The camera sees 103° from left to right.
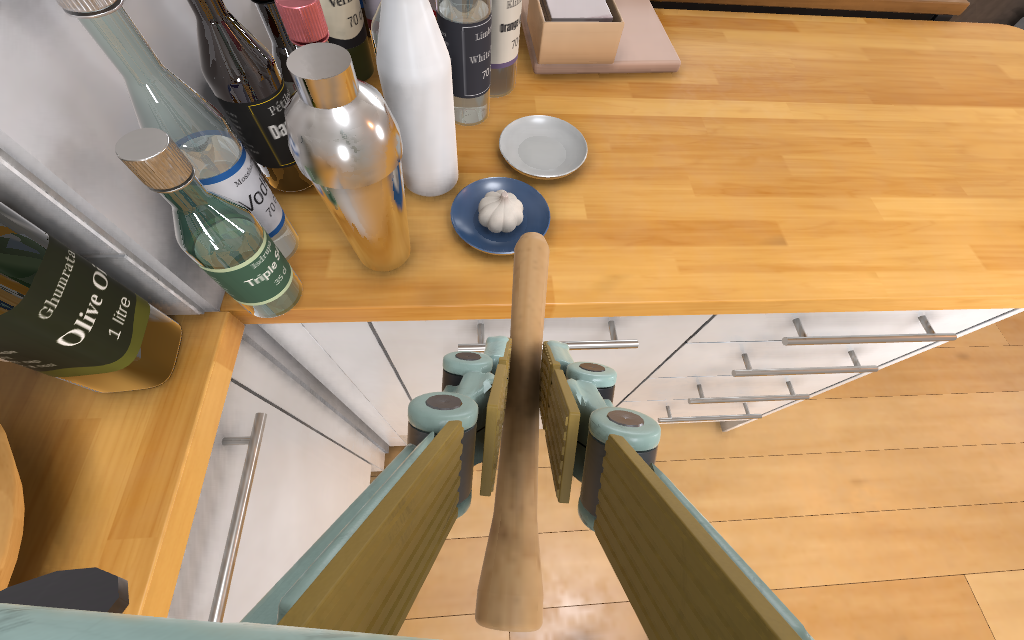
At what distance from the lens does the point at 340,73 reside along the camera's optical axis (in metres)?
0.286

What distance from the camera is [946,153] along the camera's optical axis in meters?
0.644

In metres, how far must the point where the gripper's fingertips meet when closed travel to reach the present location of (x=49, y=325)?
0.349

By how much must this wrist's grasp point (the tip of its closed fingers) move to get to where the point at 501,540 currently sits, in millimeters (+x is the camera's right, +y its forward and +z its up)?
(-11, -24, -63)

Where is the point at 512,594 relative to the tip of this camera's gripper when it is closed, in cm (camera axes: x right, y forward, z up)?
(-0.6, -3.7, -7.8)

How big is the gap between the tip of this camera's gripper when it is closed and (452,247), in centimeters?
33.3

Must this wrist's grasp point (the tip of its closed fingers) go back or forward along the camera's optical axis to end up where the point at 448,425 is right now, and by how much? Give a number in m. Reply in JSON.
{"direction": "back", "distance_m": 0.087}

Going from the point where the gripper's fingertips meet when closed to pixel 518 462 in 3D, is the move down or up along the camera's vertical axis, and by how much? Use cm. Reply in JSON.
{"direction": "down", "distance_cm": 3.6}

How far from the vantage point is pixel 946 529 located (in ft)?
4.107

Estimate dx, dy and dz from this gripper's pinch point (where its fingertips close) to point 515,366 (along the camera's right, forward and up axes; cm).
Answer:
(-0.5, 1.9, 0.6)

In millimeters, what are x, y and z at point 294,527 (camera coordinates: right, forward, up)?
(-336, 632, -321)

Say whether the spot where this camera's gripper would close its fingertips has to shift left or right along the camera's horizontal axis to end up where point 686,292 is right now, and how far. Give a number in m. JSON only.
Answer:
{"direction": "right", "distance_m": 0.203}

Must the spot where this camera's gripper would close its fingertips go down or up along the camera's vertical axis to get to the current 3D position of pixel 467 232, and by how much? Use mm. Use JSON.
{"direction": "up", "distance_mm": 137}

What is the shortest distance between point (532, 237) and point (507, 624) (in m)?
0.196

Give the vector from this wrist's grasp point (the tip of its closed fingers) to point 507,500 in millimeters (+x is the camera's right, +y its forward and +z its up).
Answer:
(-9, -15, -50)

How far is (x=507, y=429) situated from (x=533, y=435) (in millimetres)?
13

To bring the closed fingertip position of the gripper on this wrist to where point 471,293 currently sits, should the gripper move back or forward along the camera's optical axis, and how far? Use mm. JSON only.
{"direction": "forward", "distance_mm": 273}

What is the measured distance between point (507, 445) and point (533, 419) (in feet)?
0.059

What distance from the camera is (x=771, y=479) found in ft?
4.219

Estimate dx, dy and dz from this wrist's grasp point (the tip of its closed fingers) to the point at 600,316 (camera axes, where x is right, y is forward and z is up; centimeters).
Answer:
(10.3, 30.8, 3.4)
